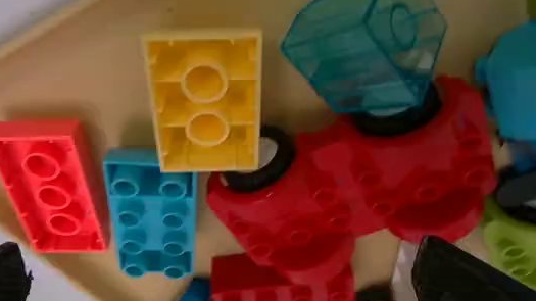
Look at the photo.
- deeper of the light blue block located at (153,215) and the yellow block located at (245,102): The light blue block
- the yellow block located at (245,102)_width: 3.2 centimeters
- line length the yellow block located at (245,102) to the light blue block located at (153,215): 6.0 centimeters
